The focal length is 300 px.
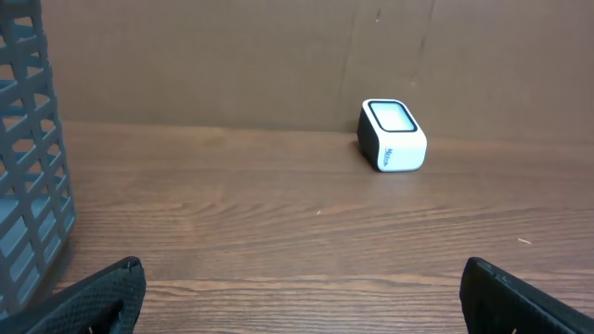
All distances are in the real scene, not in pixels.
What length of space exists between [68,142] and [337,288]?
0.50 meters

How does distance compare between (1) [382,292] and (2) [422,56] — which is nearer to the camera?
(1) [382,292]

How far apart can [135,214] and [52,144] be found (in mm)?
145

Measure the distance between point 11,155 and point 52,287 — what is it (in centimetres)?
14.1

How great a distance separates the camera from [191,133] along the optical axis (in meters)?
0.58

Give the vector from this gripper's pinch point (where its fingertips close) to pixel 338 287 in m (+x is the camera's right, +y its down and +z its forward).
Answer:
(0.041, 0.085, 0.204)

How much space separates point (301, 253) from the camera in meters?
0.33

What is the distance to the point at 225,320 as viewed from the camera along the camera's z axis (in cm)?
25.9

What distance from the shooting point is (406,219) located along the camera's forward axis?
0.41 m

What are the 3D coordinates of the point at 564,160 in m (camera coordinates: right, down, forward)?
(0.556, -0.015, 0.623)

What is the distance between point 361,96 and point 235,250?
42.3 cm

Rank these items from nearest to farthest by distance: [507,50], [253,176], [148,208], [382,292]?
[382,292], [148,208], [253,176], [507,50]

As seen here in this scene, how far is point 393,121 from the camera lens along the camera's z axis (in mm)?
518

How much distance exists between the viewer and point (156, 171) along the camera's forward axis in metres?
0.45

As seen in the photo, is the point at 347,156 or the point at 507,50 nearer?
the point at 347,156

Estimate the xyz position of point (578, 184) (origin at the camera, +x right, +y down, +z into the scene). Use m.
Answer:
(0.506, 0.029, 0.538)

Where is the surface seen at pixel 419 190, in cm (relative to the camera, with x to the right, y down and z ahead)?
(19.0, 3.5, 47.2)

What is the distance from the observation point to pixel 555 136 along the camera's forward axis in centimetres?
70.3

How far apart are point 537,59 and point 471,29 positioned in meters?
0.17

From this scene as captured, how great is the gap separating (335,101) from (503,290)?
57.2 cm

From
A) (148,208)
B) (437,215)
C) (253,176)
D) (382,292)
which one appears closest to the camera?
(382,292)

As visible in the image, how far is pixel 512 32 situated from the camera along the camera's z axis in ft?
1.89

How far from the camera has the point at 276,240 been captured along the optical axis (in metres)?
0.35

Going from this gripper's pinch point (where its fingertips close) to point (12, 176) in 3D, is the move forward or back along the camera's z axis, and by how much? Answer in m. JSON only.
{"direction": "forward", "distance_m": 0.098}

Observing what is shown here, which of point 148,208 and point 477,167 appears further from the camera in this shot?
point 477,167

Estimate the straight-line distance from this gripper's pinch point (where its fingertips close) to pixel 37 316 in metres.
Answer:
0.06

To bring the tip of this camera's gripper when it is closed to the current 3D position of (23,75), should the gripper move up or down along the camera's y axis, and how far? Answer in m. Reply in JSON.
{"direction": "up", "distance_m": 0.096}
